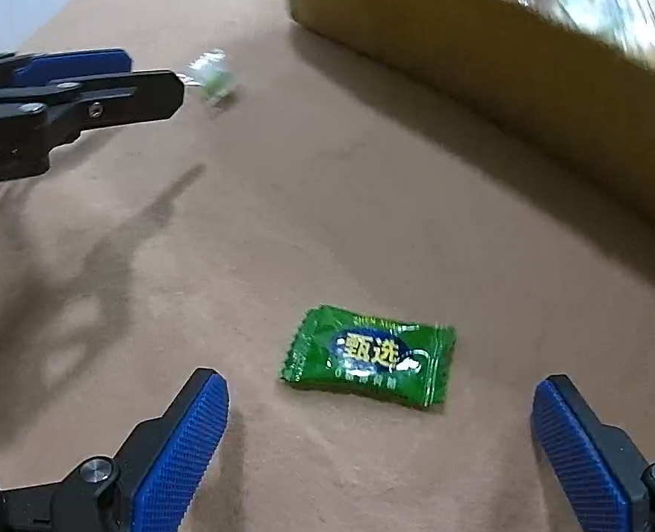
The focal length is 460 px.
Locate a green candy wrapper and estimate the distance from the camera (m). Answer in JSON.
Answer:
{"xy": [369, 357], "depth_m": 0.128}

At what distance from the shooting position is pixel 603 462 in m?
0.071

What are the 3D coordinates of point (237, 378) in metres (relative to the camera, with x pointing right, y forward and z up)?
(-0.028, 0.138, -0.035)

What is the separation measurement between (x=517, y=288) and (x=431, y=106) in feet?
0.288

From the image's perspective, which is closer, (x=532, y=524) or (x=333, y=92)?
(x=532, y=524)

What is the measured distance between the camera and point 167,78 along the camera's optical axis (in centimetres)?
15.5

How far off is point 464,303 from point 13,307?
0.615ft

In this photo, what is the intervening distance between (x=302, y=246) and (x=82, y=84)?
0.322ft

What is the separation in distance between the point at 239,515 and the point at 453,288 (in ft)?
0.312

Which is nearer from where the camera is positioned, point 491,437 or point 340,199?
point 491,437

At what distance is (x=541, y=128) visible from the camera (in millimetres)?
146

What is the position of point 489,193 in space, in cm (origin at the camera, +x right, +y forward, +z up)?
(5.7, 15.4, 2.6)

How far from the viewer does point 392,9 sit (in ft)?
0.502

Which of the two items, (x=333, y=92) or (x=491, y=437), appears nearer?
(x=491, y=437)

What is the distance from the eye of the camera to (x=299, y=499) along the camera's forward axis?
11.7 cm

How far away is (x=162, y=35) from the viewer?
0.257 m

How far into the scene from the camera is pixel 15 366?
15.6cm

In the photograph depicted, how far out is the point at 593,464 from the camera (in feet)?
0.239
